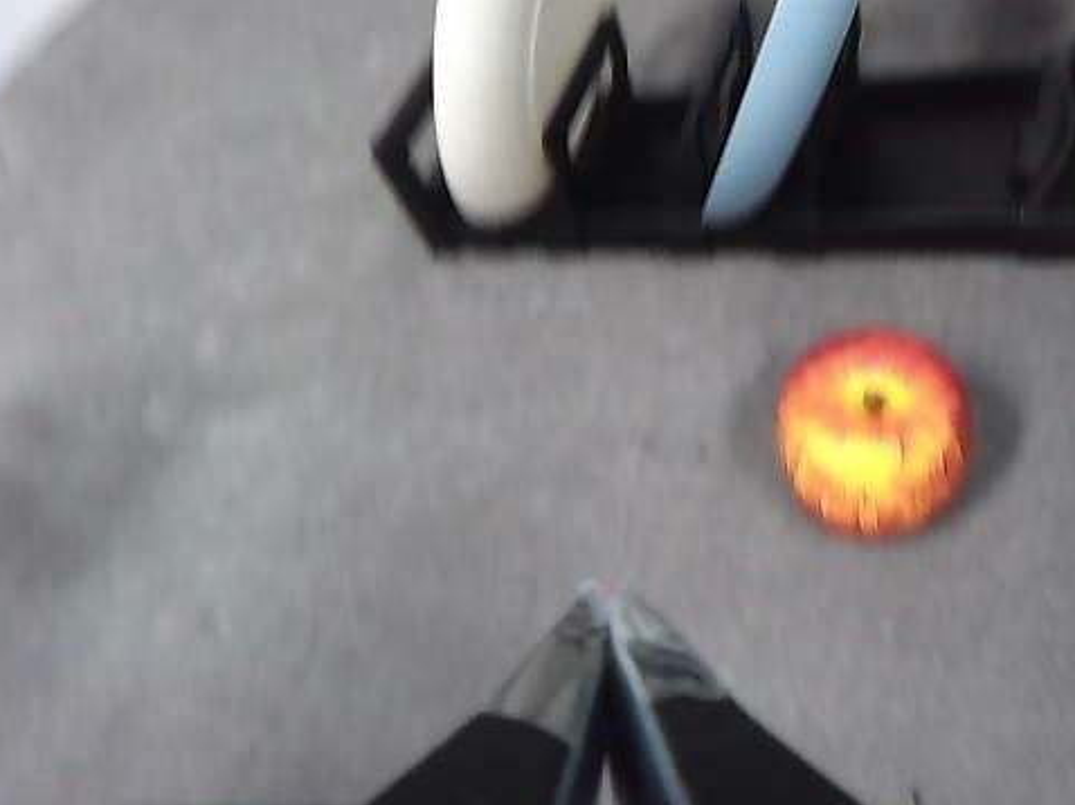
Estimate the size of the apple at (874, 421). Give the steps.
True size ≈ 7.5 cm
Edge pixels: (874, 329), (874, 538)
Size in the image = 538 − 329 = 209 px
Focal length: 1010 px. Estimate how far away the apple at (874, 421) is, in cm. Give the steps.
Depth = focal length × true size / size in the image = 1010 × 7.5 / 209 = 36.2 cm
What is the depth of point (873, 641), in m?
0.365
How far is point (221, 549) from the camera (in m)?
0.486
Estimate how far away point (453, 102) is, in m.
0.421
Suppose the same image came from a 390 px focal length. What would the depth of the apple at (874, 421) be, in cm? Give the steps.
Depth = focal length × true size / size in the image = 390 × 7.5 / 209 = 14.0 cm
